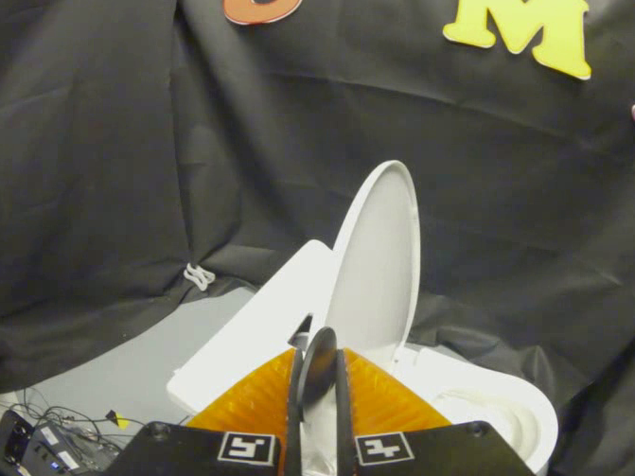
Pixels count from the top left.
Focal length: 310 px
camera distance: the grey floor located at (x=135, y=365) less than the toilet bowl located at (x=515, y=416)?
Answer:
no
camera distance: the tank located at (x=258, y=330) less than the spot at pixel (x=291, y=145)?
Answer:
yes
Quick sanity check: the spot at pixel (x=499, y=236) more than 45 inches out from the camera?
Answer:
no
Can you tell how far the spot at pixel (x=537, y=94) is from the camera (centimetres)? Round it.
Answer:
approx. 54 centimetres
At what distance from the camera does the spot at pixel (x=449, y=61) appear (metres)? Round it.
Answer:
approx. 0.61 metres
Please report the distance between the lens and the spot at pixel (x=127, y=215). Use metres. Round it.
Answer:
approx. 0.93 metres
